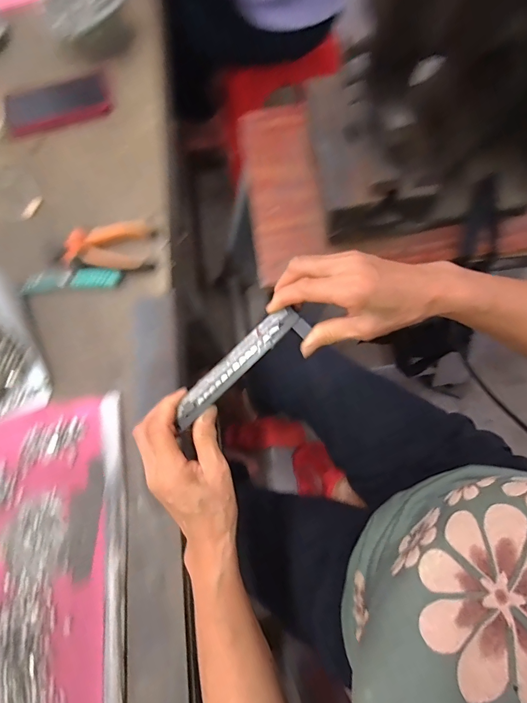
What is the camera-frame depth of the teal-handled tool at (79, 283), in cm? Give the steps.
Opposite edges: (24, 284), (124, 276)
Physical size across the view ≈ 12.9 cm
Size in pixels = sqrt((124 - 24)^2 + (284 - 276)^2) = 100 px
Focal length ≈ 370 px
Distance = focal length * physical size / size in pixels = 370 * 12.9 / 100 = 47.7 cm
